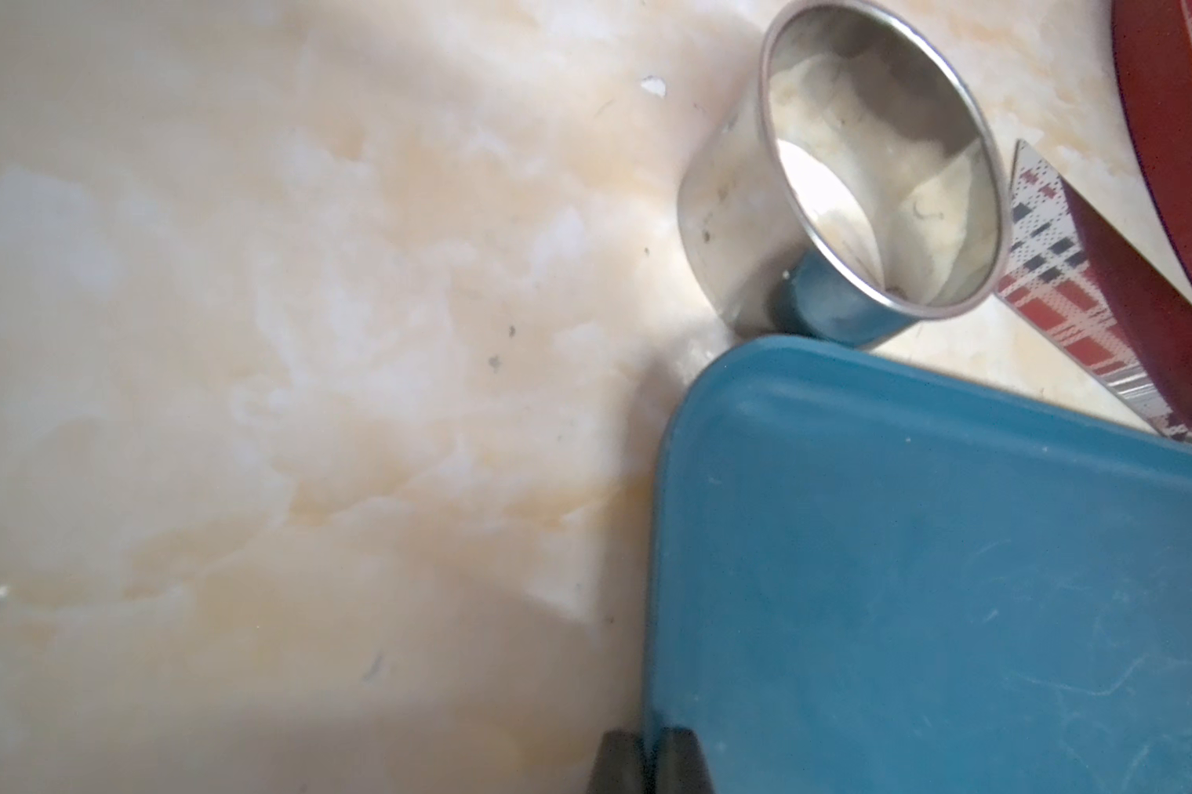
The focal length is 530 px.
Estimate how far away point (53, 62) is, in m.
0.088
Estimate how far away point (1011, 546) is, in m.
0.144
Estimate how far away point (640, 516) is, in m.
0.113
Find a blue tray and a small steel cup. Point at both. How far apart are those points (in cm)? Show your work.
Blue tray: pixel (992, 609), depth ≈ 13.6 cm
Small steel cup: pixel (841, 204), depth ≈ 15.4 cm
Gap across the image ≈ 11.1 cm
Depth gap = 15.4 − 13.6 = 1.8 cm
Distance = √(gap across the image² + depth gap²) = √(11.1² + 1.8²) = 11.2 cm
